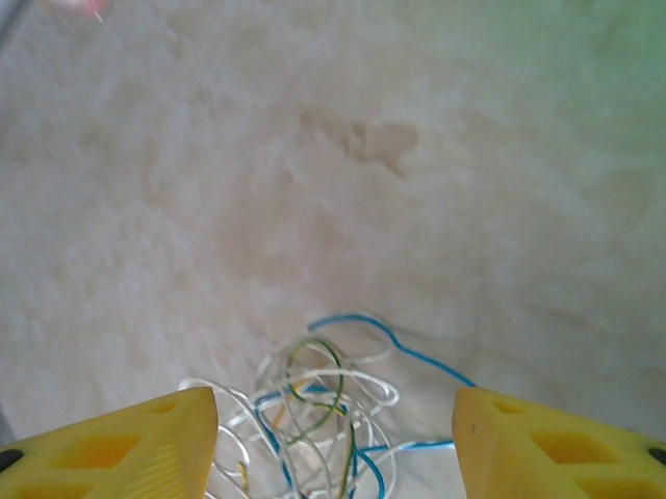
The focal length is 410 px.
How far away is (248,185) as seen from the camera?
0.785 ft

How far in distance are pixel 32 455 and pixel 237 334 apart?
15.2 centimetres

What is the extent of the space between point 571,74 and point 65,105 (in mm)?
397

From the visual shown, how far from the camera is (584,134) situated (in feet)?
0.54

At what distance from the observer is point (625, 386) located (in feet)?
0.45

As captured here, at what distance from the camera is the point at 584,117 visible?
0.548ft

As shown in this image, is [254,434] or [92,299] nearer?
[254,434]

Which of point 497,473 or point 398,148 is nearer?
point 497,473

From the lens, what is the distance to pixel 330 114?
227 millimetres

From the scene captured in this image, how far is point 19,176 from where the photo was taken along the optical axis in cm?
36.7

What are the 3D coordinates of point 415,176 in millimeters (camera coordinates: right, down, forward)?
(39, -37, 194)

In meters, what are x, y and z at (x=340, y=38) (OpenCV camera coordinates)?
(0.004, -0.126, 0.239)

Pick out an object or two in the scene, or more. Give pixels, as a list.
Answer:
- cables (324, 417)

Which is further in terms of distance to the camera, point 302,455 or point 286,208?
point 286,208

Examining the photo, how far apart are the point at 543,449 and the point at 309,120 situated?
7.96 inches

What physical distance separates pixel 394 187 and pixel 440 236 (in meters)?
0.03

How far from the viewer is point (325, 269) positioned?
0.20 m

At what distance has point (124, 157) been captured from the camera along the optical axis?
11.91 inches
